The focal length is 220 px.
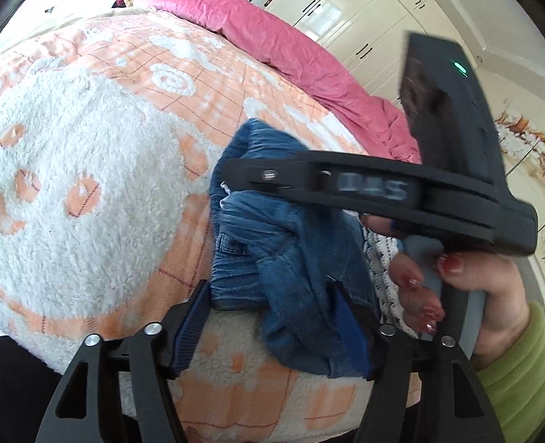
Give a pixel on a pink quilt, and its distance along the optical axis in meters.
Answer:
(291, 51), 0.627 meters

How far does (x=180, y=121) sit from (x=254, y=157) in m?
0.105

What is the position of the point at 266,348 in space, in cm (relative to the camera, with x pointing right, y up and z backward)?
(-0.4, -7.6, -11.9)

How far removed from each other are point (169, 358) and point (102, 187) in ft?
0.314

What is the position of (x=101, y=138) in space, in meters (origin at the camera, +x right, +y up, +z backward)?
(-0.112, 0.056, -0.107)

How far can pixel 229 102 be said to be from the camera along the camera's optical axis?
25.8 centimetres

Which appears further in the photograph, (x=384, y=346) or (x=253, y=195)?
(x=253, y=195)

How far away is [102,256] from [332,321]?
12.2cm

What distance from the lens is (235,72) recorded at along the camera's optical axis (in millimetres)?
354

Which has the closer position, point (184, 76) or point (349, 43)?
point (184, 76)

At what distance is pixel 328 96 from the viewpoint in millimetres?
742

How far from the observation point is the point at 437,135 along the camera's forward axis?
3.36 inches

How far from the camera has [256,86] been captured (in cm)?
37.1

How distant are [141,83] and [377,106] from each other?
1029mm

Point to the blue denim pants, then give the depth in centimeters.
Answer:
(273, 244), 10.8 centimeters

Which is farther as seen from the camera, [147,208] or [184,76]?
[184,76]

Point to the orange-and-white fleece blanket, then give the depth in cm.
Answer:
[91,171], 9.5 cm

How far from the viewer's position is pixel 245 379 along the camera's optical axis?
0.337 feet

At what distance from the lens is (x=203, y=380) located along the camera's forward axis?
0.090 metres

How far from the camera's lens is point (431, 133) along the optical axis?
0.093 m
